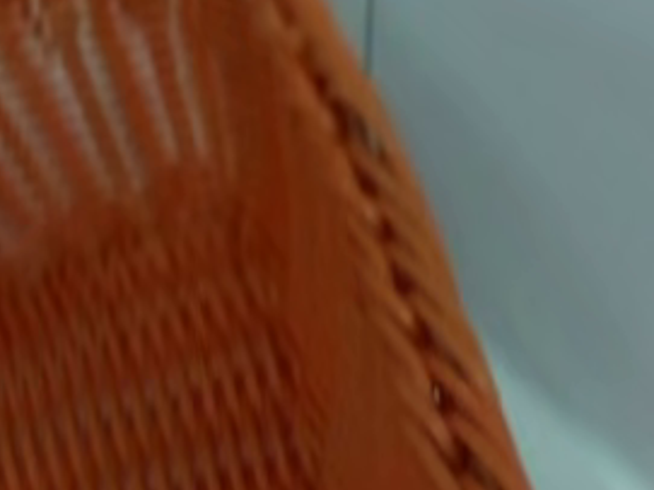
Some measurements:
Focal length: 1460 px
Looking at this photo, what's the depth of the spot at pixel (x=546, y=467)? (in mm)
Around 409 millimetres
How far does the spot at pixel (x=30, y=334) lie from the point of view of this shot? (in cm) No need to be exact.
Around 44 centimetres
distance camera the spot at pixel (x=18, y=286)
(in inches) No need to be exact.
Around 18 inches
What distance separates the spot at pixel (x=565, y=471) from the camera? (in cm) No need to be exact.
Around 41 centimetres
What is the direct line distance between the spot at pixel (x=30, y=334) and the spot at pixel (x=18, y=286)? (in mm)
Around 20 millimetres
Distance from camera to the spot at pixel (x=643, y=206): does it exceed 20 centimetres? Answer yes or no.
Yes
